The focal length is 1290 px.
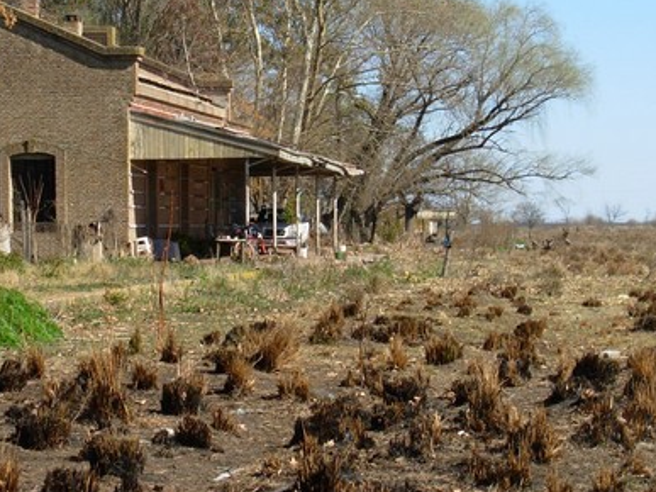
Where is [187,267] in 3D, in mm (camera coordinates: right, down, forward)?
(-2926, 441, 26649)

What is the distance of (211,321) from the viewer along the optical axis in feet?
54.6

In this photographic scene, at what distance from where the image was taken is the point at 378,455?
8873 mm

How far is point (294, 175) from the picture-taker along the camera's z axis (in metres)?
37.0

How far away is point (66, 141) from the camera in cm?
3172

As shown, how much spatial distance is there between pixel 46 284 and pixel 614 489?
49.2 feet

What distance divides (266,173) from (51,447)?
27966mm

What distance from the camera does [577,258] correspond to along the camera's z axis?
3744cm

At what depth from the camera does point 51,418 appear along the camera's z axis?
29.6 feet

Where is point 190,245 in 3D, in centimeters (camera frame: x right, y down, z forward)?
(-357, -2, 3336)

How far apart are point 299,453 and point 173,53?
4054cm

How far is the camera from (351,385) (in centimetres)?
1178

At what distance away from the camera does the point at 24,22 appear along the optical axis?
31.7 m

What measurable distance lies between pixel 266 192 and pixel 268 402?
3038cm

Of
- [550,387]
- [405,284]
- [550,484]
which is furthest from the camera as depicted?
[405,284]

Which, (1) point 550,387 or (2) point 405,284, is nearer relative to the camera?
(1) point 550,387

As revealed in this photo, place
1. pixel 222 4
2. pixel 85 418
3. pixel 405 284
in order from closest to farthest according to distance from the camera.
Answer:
pixel 85 418 → pixel 405 284 → pixel 222 4

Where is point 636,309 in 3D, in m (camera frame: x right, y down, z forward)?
(4.70, 0.97, 19.91)

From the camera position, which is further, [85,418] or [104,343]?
[104,343]

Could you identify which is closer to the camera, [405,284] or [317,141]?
[405,284]

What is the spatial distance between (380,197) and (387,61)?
18.9 feet

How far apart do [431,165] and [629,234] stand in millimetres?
11994

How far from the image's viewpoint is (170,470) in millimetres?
8424
